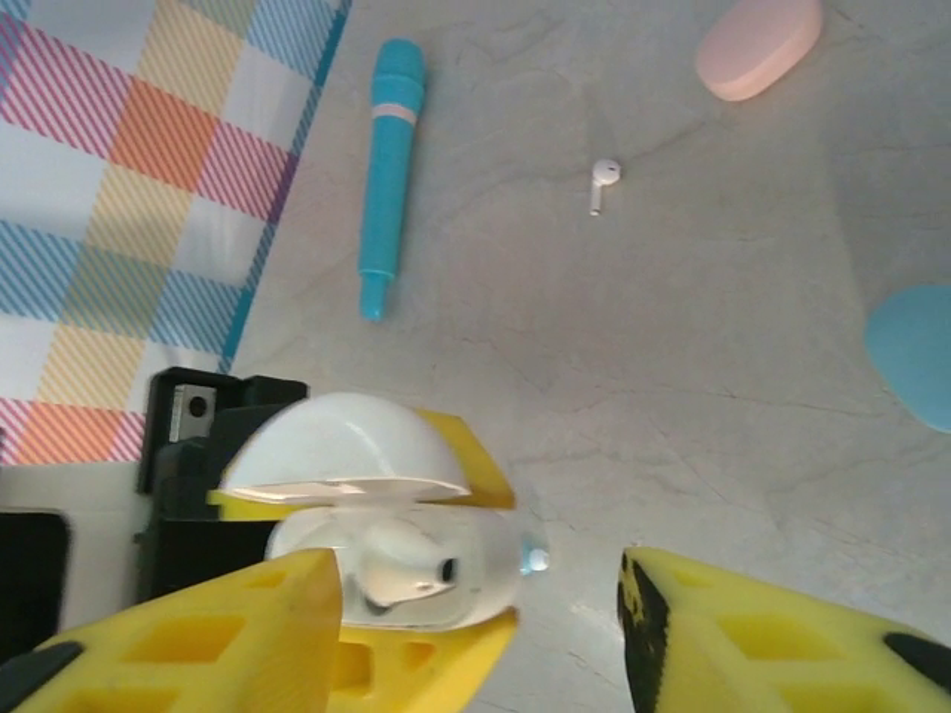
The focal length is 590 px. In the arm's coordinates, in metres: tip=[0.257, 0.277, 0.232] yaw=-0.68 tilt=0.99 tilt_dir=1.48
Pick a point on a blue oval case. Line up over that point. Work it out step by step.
Blue oval case: pixel (916, 357)
Spot straight below the gripper: (495, 577)
Offset right in the picture ≈ 0.054 m
Offset up in the picture ≈ 0.070 m
Picture right, in the arm's axes = (cos(yaw), sin(yaw)) = (cos(-0.68), sin(-0.68)) = (0.778, -0.629)
Picture up, in the arm's axes = (-sin(yaw), cos(yaw)) = (0.629, 0.778)
Move = offset right · picture right + offset up · picture up = 0.054 · (0.778, -0.629) + 0.070 · (0.629, 0.778) = (0.086, 0.020) m
Target = tip + move = (0.257, 0.277) + (0.086, 0.020) = (0.343, 0.297) m
Length of the move = √(0.086² + 0.020²) = 0.088 m
Lined up before the move (within 0.02 m)? 0.088 ≥ 0.02, so no
